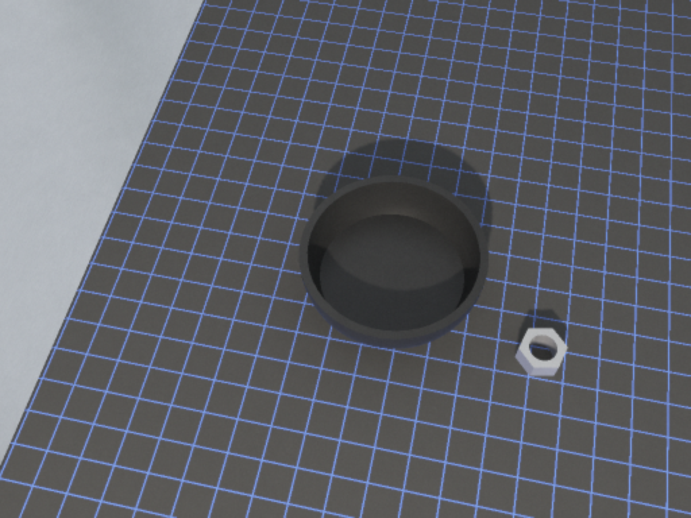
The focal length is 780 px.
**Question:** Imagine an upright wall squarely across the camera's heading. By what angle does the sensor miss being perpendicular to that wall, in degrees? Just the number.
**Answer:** 30

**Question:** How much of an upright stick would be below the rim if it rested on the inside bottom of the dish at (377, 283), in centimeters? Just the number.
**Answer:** 2

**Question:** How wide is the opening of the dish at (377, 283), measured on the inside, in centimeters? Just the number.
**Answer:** 8

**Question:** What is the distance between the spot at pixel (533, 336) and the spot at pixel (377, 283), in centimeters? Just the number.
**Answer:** 8

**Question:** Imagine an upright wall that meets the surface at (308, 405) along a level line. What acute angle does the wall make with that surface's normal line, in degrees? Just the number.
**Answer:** 0

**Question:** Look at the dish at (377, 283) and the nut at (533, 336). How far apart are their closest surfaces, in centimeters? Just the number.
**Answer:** 3

